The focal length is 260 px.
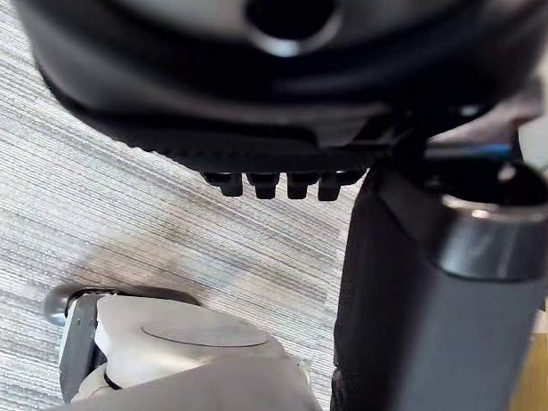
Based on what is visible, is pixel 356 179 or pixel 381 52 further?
pixel 356 179

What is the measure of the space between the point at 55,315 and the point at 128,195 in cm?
18.1

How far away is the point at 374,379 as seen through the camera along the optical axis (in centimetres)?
4.8

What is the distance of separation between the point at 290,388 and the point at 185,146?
0.11 m

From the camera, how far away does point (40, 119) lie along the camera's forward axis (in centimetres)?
39.3

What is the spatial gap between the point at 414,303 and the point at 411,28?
4.1cm

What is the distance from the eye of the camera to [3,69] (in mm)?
392

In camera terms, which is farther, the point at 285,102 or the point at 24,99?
the point at 24,99

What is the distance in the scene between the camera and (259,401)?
0.314 ft

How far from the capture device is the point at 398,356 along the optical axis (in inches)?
1.68

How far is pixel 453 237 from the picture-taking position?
0.124ft

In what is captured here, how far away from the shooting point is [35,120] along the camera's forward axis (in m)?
0.39

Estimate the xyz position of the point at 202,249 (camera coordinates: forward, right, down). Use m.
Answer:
(0.415, -0.113, 0.070)

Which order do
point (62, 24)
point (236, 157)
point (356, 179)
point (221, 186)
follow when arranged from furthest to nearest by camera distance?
point (221, 186) → point (356, 179) → point (236, 157) → point (62, 24)

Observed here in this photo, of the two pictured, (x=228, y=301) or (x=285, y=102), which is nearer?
(x=285, y=102)

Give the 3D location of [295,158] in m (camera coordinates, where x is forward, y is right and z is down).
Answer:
(0.066, 0.005, -0.011)

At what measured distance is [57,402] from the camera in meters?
0.33

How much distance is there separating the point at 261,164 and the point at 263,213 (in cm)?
39.9

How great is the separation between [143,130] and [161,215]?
1.257ft

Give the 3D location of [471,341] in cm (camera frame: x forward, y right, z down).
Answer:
(3.7, 2.9, 2.0)

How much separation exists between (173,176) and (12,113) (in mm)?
228

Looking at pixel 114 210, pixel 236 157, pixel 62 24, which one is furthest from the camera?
pixel 114 210

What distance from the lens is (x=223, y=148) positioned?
62mm
